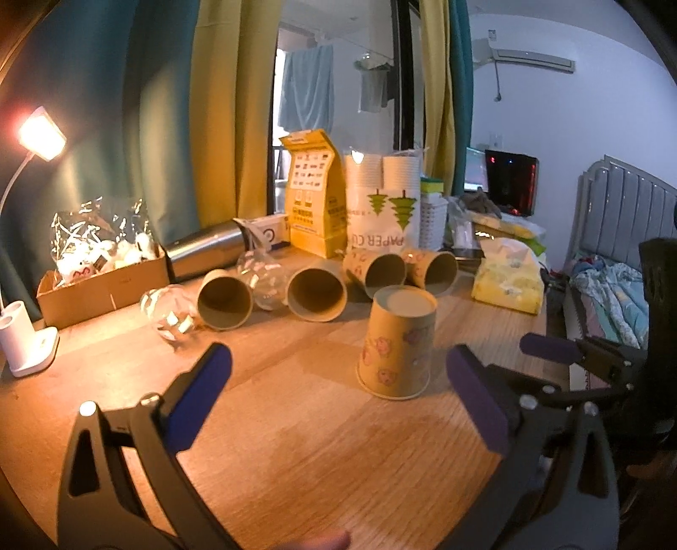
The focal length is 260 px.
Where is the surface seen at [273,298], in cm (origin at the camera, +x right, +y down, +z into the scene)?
(-8.4, 3.1, 34.7)

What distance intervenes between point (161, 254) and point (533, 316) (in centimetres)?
62.3

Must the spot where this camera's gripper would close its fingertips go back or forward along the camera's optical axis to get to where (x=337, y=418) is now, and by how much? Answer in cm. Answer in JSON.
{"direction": "forward", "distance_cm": 6.2}

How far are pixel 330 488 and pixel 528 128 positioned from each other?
2.495 m

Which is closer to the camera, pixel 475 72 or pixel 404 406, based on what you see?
pixel 404 406

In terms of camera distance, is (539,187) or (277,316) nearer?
(277,316)

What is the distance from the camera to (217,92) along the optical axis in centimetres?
35.7

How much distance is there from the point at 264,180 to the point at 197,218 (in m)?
0.173

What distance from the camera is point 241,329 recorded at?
1.006ft

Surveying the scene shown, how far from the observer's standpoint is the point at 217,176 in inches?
17.67

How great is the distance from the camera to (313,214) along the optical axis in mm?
520

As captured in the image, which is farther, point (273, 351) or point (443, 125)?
point (443, 125)

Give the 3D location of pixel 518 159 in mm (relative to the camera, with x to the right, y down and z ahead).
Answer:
(1422, -905, 1505)

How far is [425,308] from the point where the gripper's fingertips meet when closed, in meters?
0.099

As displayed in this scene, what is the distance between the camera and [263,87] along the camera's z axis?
1.398ft

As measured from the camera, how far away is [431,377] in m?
0.234

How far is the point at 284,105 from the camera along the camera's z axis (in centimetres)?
147.2

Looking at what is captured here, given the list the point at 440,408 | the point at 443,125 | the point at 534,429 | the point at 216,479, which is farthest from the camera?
the point at 443,125

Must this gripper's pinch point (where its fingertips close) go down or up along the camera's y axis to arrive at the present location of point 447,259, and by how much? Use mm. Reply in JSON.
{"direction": "up", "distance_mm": 60}

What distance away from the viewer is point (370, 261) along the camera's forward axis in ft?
1.142

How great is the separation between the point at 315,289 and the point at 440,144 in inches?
46.06

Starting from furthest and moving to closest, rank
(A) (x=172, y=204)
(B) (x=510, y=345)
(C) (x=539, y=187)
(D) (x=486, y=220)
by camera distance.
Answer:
(C) (x=539, y=187) > (D) (x=486, y=220) > (A) (x=172, y=204) > (B) (x=510, y=345)

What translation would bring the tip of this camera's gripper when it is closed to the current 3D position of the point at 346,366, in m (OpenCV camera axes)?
(0.011, 0.057, 0.124)

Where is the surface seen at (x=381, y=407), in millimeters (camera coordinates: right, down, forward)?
(39, 114, 203)

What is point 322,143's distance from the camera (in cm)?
45.0

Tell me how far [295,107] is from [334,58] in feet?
1.454

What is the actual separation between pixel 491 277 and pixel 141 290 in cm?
56.3
